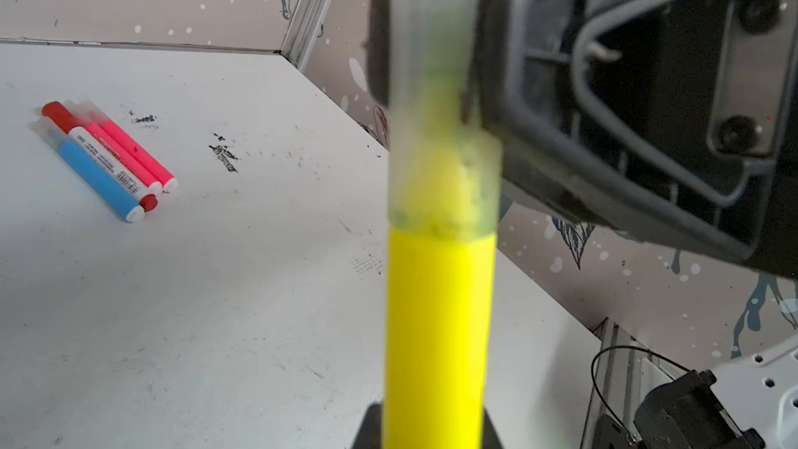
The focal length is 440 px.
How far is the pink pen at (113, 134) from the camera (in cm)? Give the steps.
True span ~ 13.6 cm
Endpoints: (78, 103), (175, 189)
Span in pixels = sqrt((175 - 78)**2 + (189 - 103)**2) = 130 px
Depth = focal length * true span / span in pixels = 440 * 13.6 / 130 = 46.0 cm
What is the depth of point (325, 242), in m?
0.494
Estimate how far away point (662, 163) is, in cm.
7.1
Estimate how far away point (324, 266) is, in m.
0.468
